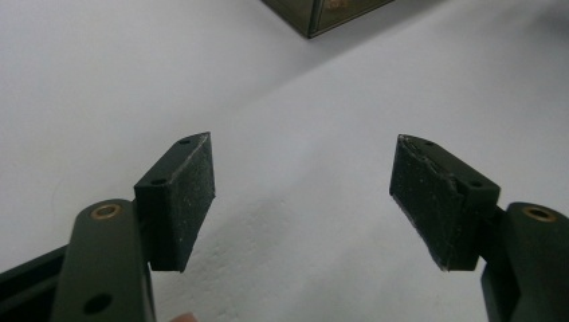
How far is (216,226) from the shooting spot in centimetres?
13.5

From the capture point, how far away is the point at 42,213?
0.130 meters

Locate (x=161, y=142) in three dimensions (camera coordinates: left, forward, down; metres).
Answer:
(0.065, 0.155, -0.010)

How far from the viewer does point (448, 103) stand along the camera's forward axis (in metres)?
0.193

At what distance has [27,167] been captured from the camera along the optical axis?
0.460ft

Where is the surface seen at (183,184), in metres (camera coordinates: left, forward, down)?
(0.028, 0.081, 0.006)

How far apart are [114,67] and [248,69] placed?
82mm

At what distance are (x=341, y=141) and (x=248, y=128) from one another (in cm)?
5.3

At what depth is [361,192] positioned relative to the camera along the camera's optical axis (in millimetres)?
152

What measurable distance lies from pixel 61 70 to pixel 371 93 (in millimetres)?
190

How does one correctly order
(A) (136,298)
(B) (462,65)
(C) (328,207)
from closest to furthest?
(A) (136,298)
(C) (328,207)
(B) (462,65)

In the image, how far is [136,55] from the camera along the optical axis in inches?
7.23

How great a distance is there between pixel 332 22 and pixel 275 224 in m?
0.155

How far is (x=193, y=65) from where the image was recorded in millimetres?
185

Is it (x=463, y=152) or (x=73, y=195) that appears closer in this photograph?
(x=73, y=195)

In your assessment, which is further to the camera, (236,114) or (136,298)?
(236,114)

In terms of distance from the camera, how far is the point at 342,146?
16.5 centimetres

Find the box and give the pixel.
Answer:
(322, 12)
